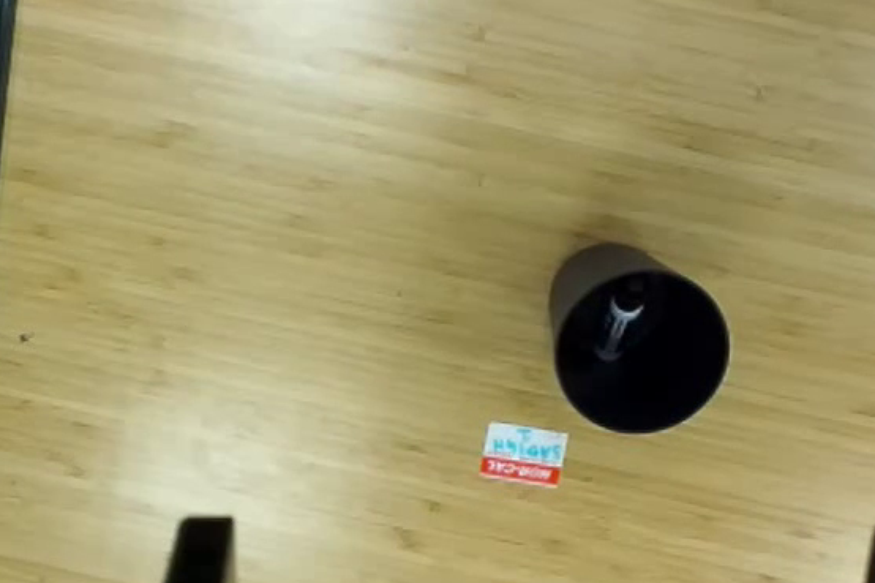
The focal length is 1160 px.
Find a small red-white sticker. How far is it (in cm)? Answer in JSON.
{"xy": [518, 451], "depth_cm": 75.8}
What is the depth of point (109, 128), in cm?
70.5
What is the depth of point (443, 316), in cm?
73.1
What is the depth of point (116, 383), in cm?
76.4
